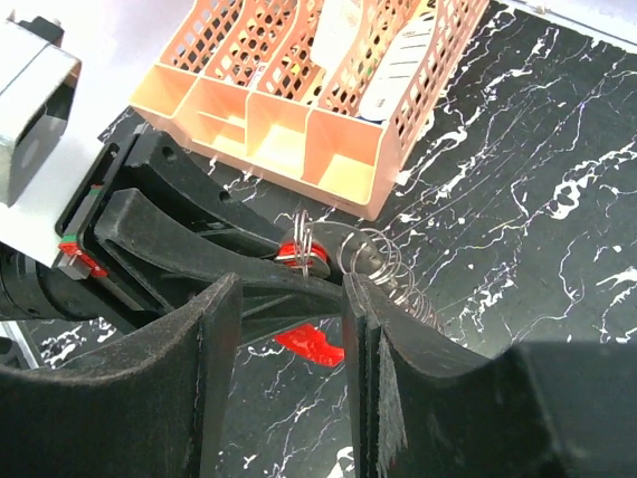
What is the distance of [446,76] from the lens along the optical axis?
1.662ft

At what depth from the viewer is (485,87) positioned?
0.492 m

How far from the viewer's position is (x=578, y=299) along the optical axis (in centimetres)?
38.7

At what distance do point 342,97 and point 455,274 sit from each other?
9.44 inches

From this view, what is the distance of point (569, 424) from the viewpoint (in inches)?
1.26

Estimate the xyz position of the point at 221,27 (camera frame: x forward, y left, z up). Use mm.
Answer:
(603, 135, 295)

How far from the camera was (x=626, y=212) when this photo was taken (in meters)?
0.401

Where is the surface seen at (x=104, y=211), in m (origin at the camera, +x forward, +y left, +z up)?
(0.158, 0.078, 0.010)

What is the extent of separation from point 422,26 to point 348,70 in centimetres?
11.7

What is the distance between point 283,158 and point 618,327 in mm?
370

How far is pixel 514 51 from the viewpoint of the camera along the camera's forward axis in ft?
1.632

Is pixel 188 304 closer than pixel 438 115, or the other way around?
pixel 188 304

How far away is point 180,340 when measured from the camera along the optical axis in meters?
0.085

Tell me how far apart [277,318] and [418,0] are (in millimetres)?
501

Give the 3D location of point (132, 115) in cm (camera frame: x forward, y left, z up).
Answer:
(65.5, 28.1, 18.6)

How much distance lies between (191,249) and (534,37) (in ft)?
1.633

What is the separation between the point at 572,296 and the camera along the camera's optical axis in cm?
38.9

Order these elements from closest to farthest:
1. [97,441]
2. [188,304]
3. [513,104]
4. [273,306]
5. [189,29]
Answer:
[97,441] < [188,304] < [273,306] < [513,104] < [189,29]

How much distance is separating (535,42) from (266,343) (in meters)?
0.449

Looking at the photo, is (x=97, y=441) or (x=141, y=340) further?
(x=141, y=340)

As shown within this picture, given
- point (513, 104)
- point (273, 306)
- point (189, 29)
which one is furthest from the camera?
point (189, 29)

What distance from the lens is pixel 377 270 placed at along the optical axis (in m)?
0.212

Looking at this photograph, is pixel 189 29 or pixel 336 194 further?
pixel 189 29
